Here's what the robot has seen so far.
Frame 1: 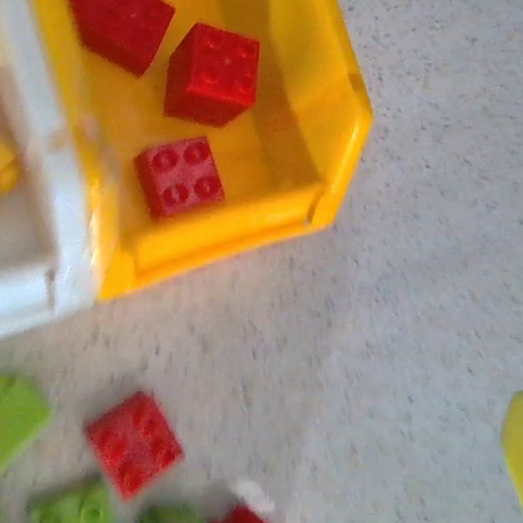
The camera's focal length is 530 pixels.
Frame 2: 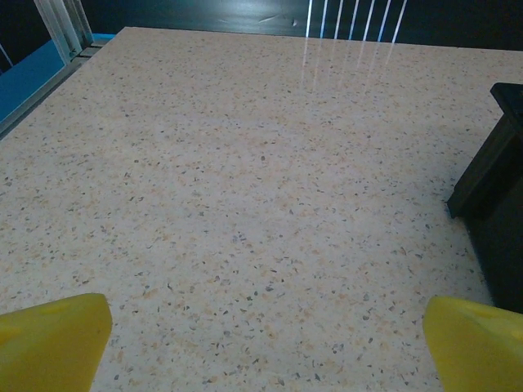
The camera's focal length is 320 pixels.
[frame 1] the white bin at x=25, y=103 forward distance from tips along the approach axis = 8.9 cm
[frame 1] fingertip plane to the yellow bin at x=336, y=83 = 15.2 cm
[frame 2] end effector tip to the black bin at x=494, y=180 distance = 16.6 cm
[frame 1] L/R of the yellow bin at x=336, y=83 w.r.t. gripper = right
